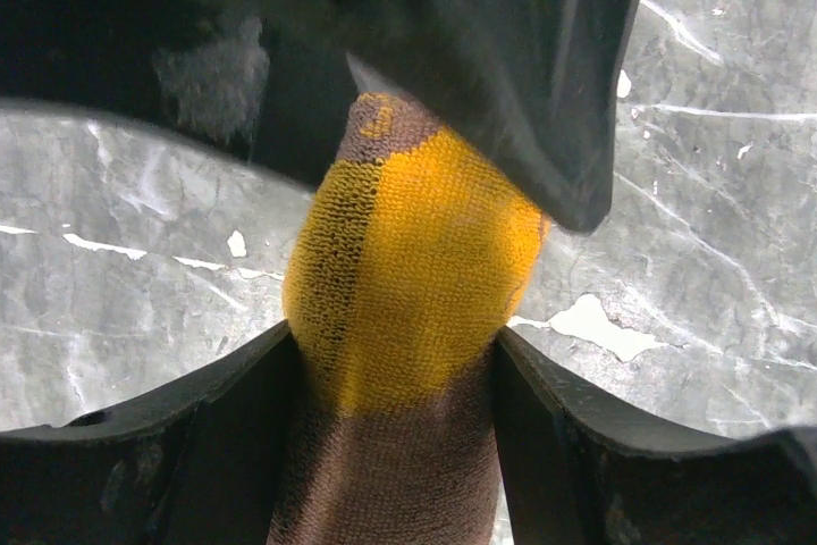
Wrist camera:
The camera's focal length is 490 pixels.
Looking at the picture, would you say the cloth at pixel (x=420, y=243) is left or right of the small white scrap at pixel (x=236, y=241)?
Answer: right
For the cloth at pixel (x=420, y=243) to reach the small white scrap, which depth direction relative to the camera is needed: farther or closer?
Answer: farther
